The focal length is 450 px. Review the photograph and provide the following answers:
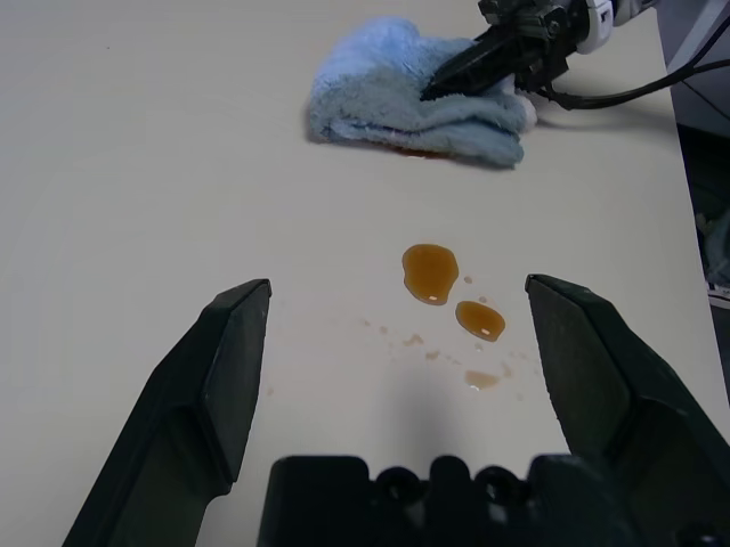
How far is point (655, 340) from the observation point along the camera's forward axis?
0.747ft

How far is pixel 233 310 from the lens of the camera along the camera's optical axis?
98mm

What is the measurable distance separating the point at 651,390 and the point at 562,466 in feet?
0.083

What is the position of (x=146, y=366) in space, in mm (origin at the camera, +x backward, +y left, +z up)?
(-180, 88, -37)

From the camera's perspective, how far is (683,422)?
68mm

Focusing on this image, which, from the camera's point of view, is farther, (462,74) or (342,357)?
(462,74)

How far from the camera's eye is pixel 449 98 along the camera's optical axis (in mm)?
292

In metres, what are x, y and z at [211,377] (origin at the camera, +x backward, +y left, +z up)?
(-0.081, 0.028, -0.019)

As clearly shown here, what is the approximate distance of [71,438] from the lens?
0.519ft

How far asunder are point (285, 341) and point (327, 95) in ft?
0.559

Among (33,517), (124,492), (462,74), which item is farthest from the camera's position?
(462,74)

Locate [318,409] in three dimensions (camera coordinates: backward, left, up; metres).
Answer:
(-0.176, 0.019, -0.053)

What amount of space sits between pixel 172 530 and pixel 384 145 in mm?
280

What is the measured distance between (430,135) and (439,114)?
0.046ft

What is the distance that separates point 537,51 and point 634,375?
0.893 feet

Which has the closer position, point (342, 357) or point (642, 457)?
point (642, 457)

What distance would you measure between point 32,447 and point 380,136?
0.244 metres

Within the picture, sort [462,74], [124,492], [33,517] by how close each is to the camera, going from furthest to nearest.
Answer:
[462,74] > [33,517] > [124,492]

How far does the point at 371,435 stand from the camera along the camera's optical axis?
17.1cm

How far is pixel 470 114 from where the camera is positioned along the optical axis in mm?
290

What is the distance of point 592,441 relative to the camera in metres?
0.085

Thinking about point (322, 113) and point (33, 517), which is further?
point (322, 113)

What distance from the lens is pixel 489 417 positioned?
0.184m
